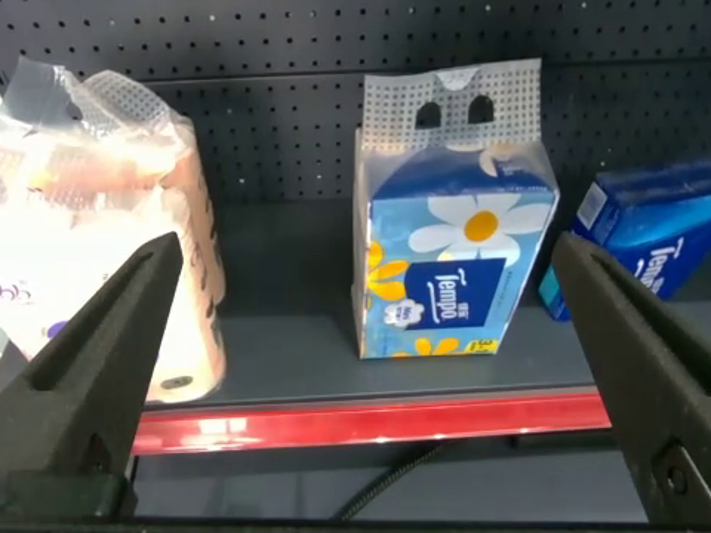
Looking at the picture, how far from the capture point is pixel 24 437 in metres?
0.07

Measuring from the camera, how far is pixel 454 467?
2.614 feet

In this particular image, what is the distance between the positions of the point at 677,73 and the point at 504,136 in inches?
13.15

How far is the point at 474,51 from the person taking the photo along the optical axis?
0.52 m

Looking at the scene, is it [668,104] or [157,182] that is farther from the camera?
[668,104]

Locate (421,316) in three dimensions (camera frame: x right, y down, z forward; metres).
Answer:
(0.056, 0.043, 0.427)

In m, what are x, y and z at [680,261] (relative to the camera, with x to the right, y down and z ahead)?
(0.313, -0.005, 0.492)

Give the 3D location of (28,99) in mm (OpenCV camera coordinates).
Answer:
(-272, -139, 393)

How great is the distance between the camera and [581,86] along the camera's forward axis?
0.56 meters

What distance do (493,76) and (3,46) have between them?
1.532 ft

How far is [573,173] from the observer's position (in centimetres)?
64.3

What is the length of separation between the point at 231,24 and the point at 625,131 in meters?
0.47

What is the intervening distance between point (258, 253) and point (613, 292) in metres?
0.48

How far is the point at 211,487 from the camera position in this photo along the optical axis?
759mm

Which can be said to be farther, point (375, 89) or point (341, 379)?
point (341, 379)

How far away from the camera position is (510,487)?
2.568 feet

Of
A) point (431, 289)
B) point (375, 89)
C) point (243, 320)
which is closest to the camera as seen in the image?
point (375, 89)

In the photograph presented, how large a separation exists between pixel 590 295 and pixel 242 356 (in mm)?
403

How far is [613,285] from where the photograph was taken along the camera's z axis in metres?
0.11

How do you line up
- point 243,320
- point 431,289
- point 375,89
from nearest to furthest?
point 375,89, point 431,289, point 243,320

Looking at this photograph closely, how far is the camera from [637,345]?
0.315 ft

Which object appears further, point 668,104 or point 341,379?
point 668,104

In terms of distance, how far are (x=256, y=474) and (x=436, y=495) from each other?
0.926 feet
